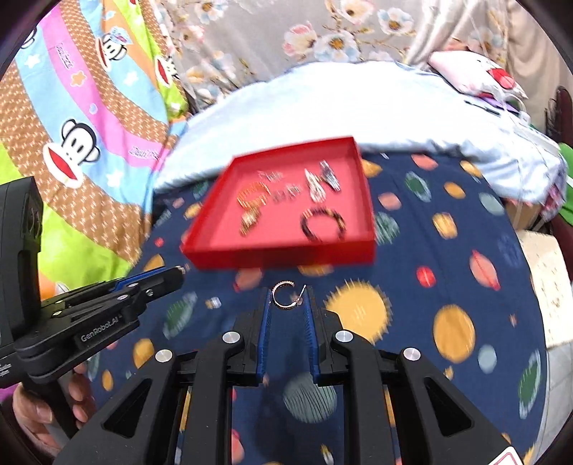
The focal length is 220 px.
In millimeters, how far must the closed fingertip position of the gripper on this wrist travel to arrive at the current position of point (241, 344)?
57

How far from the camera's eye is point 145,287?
12.7 cm

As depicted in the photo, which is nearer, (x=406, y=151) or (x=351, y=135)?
(x=406, y=151)

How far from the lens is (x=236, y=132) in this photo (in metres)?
0.546

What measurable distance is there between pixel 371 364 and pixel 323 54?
3.919 ft

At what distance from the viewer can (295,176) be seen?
0.390 meters

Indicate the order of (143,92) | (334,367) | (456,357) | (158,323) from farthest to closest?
(143,92) > (158,323) > (456,357) > (334,367)

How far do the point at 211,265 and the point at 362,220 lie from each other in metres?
0.210

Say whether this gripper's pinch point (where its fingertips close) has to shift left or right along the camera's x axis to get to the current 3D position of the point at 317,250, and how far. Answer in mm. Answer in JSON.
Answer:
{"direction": "right", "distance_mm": 30}

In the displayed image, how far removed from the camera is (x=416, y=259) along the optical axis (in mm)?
223

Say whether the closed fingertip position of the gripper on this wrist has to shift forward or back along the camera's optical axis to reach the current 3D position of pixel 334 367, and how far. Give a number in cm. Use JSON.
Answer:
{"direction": "back", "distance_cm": 6.2}

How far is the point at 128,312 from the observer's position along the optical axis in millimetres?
94

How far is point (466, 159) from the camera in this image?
0.312m

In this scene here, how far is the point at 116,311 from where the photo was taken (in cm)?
8.6

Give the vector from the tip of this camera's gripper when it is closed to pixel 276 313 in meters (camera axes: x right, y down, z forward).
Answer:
(-0.014, 0.042, 0.103)

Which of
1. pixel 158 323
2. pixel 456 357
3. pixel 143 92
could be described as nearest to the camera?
pixel 456 357

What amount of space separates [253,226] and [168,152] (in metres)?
0.499

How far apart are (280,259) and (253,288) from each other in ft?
0.164

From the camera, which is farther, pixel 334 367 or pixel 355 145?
pixel 355 145

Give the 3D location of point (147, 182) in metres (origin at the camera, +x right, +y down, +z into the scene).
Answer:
(-0.382, -0.158, 0.503)

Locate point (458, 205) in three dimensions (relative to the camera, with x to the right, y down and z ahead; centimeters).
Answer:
(24.9, -5.2, 25.1)

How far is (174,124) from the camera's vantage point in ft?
2.404

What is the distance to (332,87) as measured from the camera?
0.664 meters

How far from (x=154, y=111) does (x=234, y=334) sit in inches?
35.23

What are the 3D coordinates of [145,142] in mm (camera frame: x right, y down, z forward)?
(-469, -327, 571)

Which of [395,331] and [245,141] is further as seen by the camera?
[245,141]

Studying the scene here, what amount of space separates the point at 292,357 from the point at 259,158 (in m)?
0.354
